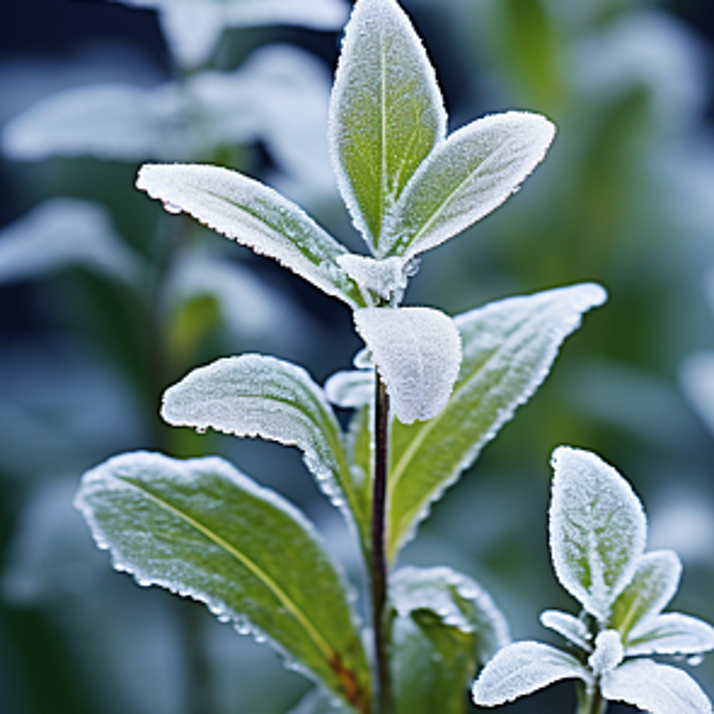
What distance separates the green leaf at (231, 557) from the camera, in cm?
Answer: 25.9
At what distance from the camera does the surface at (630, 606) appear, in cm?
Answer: 24.6
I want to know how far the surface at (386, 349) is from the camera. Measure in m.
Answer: 0.219
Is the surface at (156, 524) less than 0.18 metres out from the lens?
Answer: No
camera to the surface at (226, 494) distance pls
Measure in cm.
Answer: 25.9
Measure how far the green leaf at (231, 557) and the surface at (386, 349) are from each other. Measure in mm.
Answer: 53
